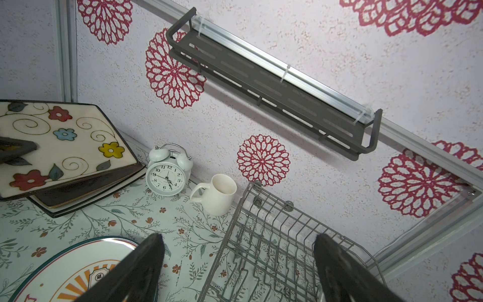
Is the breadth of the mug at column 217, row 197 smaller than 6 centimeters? Nope.
